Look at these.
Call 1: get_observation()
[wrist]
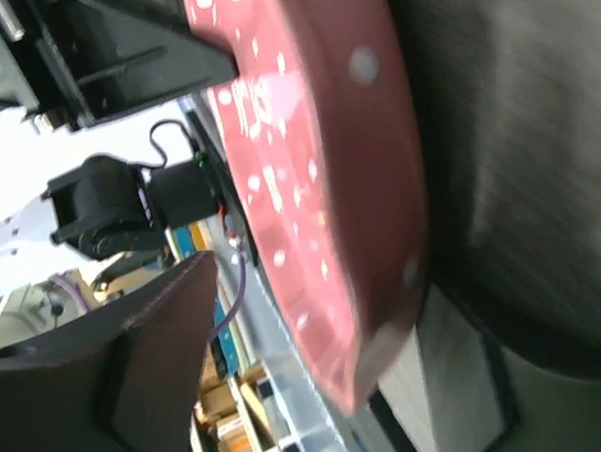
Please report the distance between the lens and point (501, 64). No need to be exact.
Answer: I'd say 89 millimetres.
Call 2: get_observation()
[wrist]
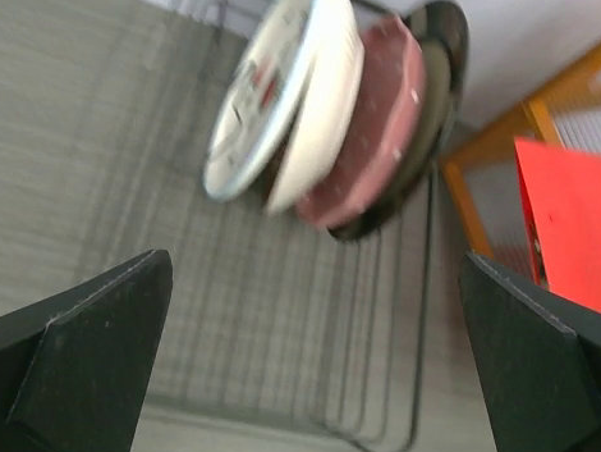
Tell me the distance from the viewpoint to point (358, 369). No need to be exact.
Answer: It's roughly 482 millimetres from the lens.
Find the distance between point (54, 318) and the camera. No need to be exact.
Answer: Looks like 94 millimetres.
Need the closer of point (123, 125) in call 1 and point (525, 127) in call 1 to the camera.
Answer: I'd say point (525, 127) in call 1.
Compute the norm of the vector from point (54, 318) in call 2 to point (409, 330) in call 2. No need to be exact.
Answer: About 456 millimetres apart.
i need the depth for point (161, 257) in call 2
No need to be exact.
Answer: Roughly 145 millimetres from the viewpoint.
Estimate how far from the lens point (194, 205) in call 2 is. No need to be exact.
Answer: About 476 millimetres.
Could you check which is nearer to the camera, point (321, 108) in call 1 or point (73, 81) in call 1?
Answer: It looks like point (321, 108) in call 1 is nearer.
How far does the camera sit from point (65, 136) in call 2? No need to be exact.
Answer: Close to 455 millimetres.
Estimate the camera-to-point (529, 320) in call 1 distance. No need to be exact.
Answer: Close to 95 millimetres.
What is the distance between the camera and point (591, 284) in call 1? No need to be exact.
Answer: It's about 88 millimetres away.
